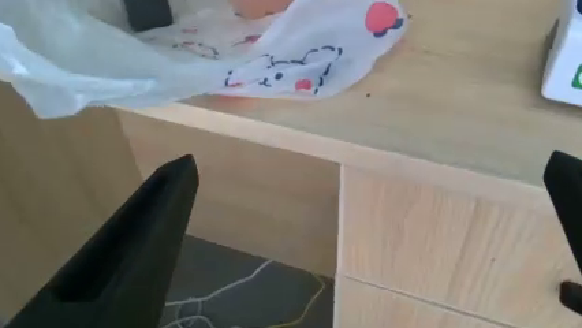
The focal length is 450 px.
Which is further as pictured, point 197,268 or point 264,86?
point 197,268

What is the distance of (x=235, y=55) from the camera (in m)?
0.29

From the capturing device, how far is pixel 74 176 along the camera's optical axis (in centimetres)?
107.0

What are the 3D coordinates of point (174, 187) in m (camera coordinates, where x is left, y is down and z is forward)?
(0.028, 0.006, 0.109)

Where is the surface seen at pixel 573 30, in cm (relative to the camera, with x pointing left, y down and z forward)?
(-16.5, -7.9, 24.4)

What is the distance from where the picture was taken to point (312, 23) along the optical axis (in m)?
0.29

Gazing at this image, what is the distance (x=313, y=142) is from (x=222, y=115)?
6.0 cm

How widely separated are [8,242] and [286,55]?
3.097ft

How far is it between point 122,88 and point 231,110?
6.2 cm

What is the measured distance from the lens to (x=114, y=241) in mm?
92

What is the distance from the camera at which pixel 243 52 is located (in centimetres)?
28.6

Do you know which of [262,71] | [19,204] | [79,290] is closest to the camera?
[79,290]

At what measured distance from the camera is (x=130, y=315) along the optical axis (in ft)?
0.27

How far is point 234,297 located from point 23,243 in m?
0.47

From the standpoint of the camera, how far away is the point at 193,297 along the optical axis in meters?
1.12

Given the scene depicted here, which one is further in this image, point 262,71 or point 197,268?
point 197,268

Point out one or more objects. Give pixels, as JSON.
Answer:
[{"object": "bag", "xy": [153, 36]}]

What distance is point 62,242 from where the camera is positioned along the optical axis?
1101mm
